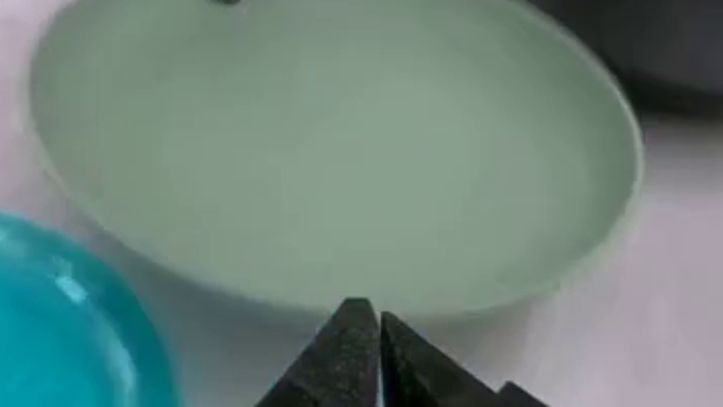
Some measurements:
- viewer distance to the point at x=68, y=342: 0.185 m
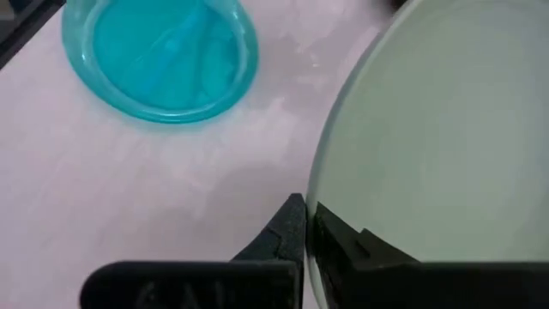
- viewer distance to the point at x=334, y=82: 0.307 m
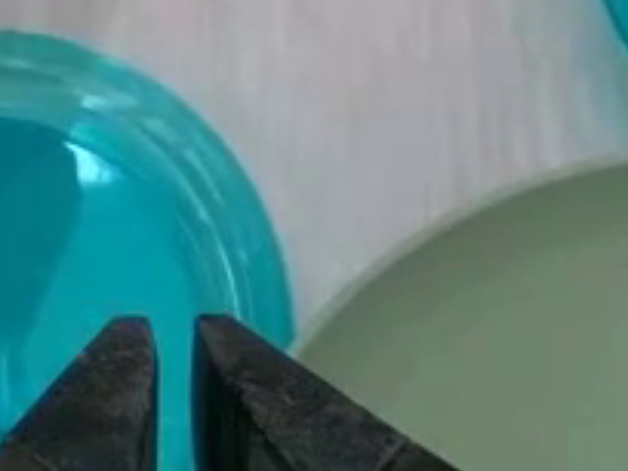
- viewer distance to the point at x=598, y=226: 0.191 m
